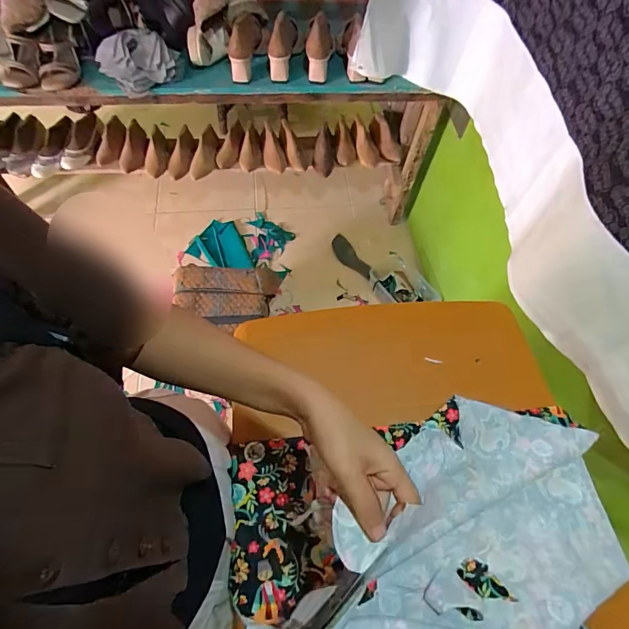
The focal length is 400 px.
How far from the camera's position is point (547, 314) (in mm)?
758

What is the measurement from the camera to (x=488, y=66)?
0.998 m

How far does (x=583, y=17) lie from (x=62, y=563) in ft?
3.190

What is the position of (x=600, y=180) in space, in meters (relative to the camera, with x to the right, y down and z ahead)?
(0.428, -0.200, 0.595)

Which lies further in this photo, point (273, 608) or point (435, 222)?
point (435, 222)

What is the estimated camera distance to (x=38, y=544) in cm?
19.2

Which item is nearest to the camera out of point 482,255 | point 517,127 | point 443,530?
point 443,530

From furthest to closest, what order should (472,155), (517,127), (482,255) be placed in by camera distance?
(482,255), (472,155), (517,127)

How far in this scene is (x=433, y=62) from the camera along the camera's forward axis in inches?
40.91

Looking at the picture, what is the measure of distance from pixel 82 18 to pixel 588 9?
3.667ft

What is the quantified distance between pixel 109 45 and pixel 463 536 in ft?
4.185

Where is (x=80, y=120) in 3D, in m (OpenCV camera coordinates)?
(-0.812, -0.672, 1.381)

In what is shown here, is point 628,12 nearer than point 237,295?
Yes

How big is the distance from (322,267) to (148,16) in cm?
89.4

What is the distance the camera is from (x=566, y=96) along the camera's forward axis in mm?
704

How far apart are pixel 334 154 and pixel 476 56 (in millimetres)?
531

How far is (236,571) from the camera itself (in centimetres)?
47.3

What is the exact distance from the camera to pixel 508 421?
571 millimetres

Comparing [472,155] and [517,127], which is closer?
[517,127]

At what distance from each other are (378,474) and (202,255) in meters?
1.330

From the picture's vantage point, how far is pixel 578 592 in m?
0.466

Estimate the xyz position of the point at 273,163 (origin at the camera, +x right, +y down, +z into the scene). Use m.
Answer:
(-0.144, -0.528, 1.390)

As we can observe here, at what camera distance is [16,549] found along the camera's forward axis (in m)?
0.184
